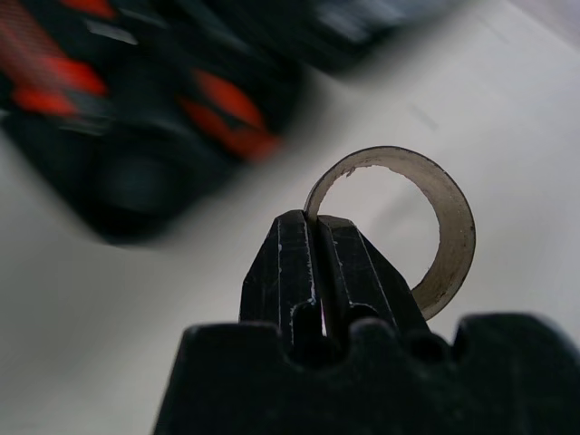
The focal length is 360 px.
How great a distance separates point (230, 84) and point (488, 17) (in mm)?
166

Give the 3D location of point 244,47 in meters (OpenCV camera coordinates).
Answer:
(-0.022, -0.087, 0.185)

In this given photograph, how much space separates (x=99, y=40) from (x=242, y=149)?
3.77 inches

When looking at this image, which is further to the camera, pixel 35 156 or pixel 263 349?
pixel 35 156

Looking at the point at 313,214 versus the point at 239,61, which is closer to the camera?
the point at 313,214

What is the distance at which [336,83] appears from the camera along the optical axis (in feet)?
0.641

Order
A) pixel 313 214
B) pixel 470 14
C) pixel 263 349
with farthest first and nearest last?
1. pixel 470 14
2. pixel 313 214
3. pixel 263 349

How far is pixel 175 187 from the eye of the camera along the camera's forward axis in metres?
0.174

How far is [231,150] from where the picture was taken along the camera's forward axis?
0.579 ft

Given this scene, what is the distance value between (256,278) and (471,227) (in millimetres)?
67

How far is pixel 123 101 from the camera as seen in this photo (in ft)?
0.589

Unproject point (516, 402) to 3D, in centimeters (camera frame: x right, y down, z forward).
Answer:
(3.1, 2.6, 4.8)

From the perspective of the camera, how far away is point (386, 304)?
63 mm

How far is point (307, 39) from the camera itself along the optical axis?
0.610ft

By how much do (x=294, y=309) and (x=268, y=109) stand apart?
0.141m

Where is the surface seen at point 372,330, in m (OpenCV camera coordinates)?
(0.015, 0.020, 0.061)

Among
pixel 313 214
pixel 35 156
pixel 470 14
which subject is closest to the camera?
pixel 313 214

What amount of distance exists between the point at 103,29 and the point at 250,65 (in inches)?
3.11

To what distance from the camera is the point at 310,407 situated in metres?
0.047

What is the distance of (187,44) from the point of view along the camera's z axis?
0.605 ft

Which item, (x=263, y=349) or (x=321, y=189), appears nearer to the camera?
(x=263, y=349)

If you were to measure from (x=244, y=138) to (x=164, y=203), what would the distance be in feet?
0.166

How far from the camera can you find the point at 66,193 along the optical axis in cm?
17.2
